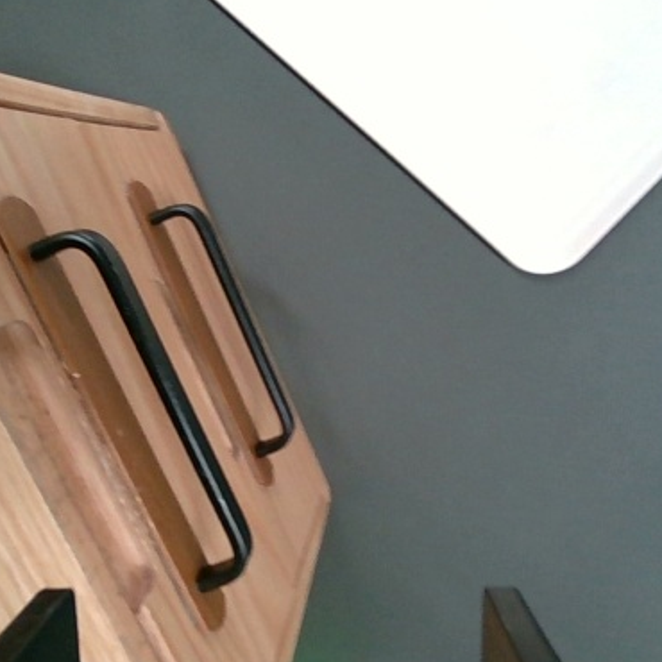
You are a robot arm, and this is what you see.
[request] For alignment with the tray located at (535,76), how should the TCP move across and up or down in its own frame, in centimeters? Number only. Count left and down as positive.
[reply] -16.0, -21.0
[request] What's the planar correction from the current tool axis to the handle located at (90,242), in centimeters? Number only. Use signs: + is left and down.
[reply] 7.9, -8.5
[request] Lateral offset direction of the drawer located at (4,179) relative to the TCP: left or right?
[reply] left
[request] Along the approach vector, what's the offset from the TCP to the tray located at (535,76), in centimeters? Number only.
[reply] 35.2
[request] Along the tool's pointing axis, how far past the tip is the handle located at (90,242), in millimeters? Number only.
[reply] 126
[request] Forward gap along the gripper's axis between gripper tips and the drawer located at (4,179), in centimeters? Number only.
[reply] 14.1
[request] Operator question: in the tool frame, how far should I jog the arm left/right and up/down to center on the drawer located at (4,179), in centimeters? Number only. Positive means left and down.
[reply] 11.9, -11.2
